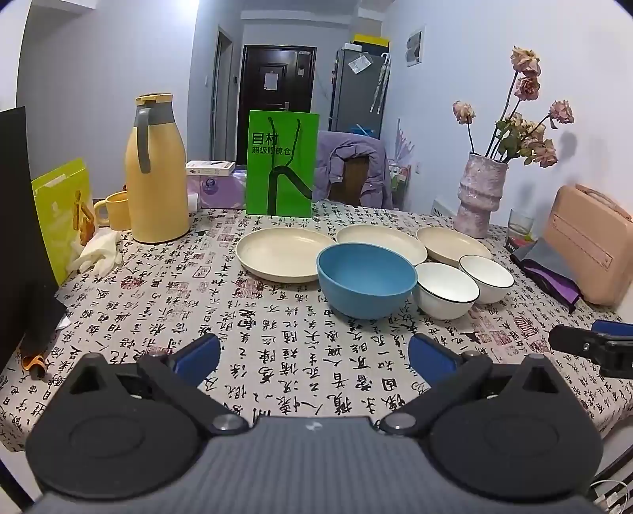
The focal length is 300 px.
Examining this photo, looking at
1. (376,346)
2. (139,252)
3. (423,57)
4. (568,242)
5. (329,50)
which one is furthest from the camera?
(329,50)

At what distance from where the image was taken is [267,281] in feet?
1.628

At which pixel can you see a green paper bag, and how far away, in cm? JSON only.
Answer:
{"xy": [281, 164], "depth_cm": 71.2}

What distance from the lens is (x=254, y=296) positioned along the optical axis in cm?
45.9

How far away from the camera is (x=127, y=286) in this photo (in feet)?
1.428

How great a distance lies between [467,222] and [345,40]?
4.707 metres

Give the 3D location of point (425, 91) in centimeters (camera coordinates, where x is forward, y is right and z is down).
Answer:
(186.4, 84.3, -130.9)

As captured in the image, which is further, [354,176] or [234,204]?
[354,176]

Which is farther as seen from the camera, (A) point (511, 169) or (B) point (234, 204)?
(A) point (511, 169)

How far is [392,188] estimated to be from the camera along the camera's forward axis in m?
2.163

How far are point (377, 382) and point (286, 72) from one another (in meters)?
5.104

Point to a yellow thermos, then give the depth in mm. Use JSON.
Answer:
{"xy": [156, 174], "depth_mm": 510}

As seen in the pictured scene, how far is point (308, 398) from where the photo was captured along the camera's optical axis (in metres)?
0.304

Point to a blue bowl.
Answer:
(366, 287)

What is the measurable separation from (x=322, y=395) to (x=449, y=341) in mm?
217

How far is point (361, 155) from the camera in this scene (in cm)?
136.5

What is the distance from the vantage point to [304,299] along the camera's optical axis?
18.36 inches

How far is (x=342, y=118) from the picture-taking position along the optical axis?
2992 millimetres

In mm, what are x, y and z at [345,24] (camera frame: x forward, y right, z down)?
(3677, 494, -3932)

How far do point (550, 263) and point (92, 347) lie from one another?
0.921m
